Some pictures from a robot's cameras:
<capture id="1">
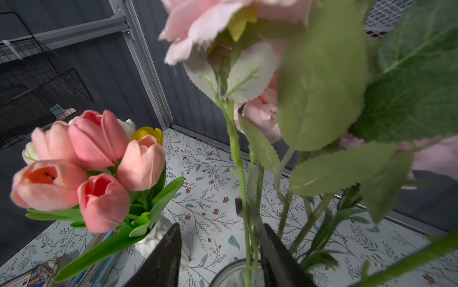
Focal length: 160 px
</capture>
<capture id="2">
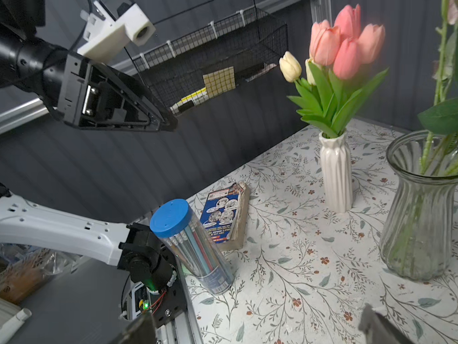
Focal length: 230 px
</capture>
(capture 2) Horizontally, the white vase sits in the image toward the right.
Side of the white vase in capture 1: left.
